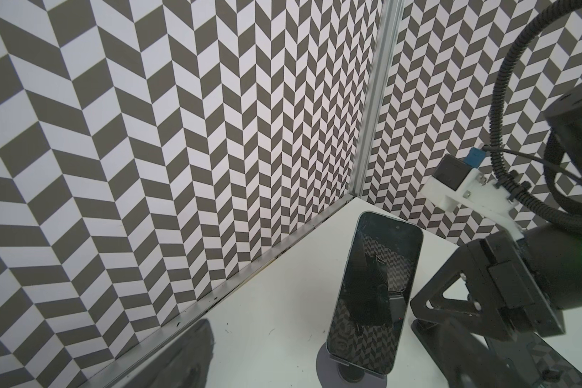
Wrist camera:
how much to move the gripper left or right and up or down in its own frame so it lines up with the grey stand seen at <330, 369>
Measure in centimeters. 1.1 cm to the right and 22.2 cm down
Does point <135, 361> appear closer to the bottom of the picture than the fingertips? Yes
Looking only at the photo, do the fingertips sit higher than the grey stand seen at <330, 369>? Yes
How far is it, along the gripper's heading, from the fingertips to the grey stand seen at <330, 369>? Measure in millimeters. About 111 mm
